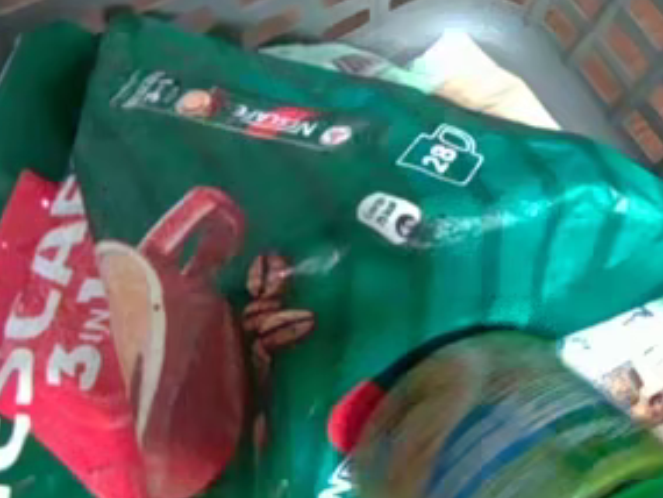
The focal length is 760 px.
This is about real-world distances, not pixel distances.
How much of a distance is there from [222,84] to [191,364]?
75 mm

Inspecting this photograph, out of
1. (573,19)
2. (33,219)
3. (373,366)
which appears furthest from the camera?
(573,19)

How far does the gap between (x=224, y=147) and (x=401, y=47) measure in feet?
0.673

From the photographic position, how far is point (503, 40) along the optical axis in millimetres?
361

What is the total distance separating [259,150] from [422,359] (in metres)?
0.061

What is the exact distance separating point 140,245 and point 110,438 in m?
0.043

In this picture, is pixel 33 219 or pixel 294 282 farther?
pixel 33 219

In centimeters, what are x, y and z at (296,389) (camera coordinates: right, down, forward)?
(-0.6, 2.5, 13.8)

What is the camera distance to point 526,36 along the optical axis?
35.9 cm

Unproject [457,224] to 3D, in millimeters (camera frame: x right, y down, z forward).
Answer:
(23, -4, 136)

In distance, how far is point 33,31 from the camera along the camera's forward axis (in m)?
0.247

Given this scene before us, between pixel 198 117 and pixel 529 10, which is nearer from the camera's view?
pixel 198 117

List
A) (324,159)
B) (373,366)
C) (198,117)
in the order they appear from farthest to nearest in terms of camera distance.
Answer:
(198,117) > (324,159) > (373,366)

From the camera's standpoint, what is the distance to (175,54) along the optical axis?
0.212 meters

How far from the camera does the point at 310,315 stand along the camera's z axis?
141 millimetres

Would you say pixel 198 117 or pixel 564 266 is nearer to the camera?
pixel 564 266

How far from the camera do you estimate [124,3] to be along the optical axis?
0.844ft

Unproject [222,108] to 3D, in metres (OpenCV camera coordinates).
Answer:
(-0.024, -0.032, 0.184)

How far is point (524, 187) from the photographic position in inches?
5.39

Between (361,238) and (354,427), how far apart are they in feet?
0.113

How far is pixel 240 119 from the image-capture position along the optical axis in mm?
178

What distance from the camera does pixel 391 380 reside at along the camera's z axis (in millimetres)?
134

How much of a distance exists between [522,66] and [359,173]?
0.782ft
